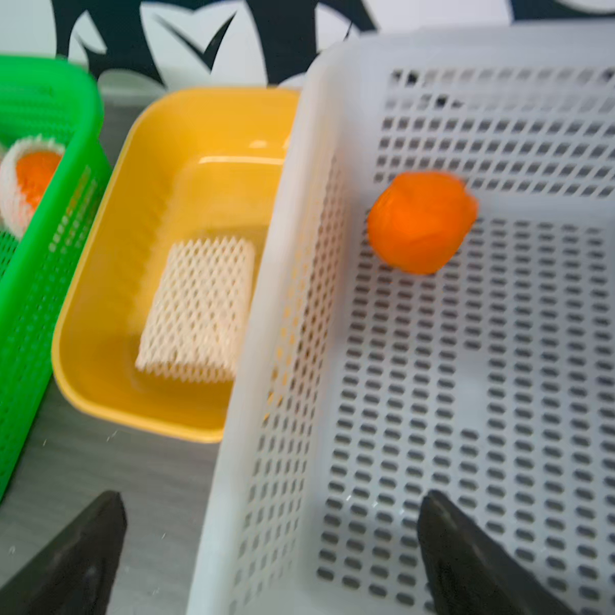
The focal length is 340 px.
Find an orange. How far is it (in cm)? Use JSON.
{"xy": [423, 214], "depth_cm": 21.8}
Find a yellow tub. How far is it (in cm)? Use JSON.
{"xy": [197, 173], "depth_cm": 33.7}
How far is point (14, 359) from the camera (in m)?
0.24
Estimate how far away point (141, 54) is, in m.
0.37
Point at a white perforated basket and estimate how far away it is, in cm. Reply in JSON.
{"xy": [562, 381], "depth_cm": 23.0}
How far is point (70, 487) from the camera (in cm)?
26.7
